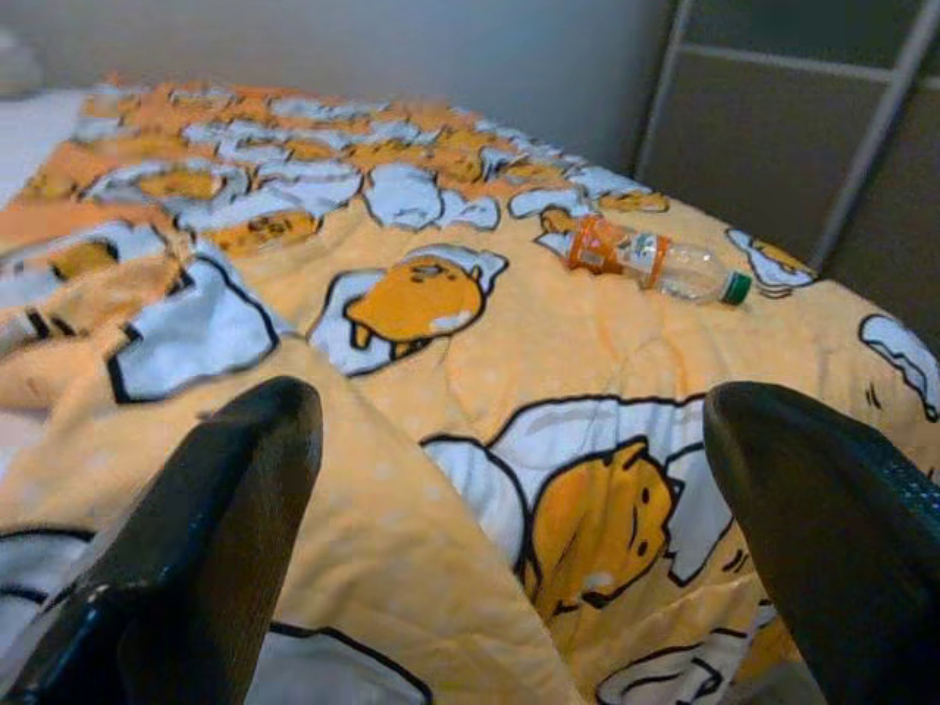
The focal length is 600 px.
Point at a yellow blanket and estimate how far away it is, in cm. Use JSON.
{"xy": [520, 536], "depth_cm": 39.0}
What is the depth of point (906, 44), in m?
1.206
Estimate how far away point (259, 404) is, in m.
0.087
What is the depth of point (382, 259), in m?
0.580
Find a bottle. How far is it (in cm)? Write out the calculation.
Pixel: (683, 270)
Edge pixels: (571, 238), (749, 289)
Apparent span = sqrt((749 - 571)**2 + (289 - 238)**2) = 185 px
Real span ~ 18.1 cm
Distance = focal length * real span / apparent span = 600 * 18.1 / 185 = 58.7 cm
